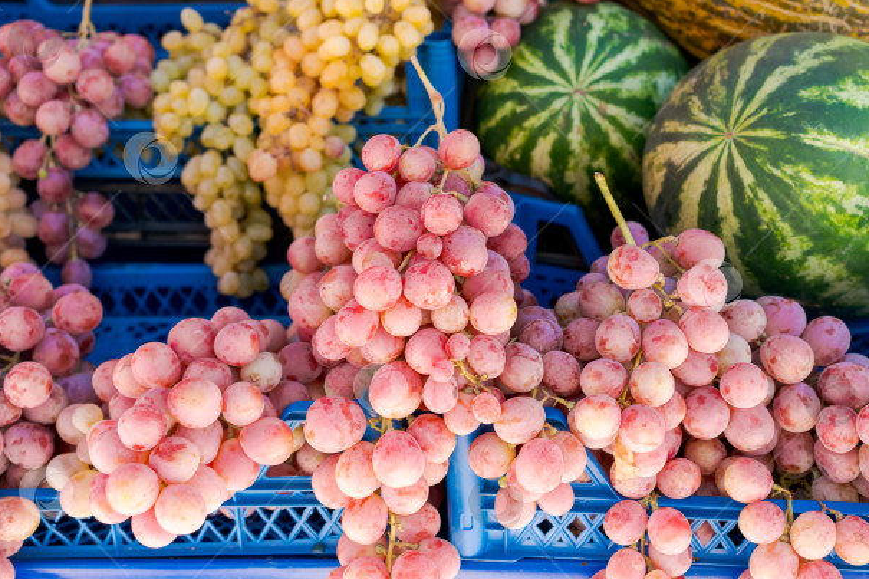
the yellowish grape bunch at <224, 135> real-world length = 21 centimeters
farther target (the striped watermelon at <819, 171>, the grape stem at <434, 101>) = the striped watermelon
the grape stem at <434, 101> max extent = 5 centimeters
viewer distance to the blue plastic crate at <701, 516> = 54 centimeters
